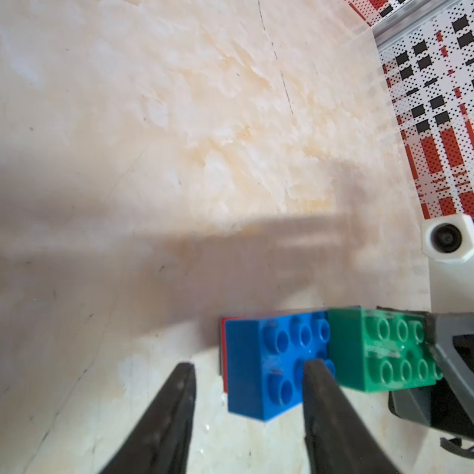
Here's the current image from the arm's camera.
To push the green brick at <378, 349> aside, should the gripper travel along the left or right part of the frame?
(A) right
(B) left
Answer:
A
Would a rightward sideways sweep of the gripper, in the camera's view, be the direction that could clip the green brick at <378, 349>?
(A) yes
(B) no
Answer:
A
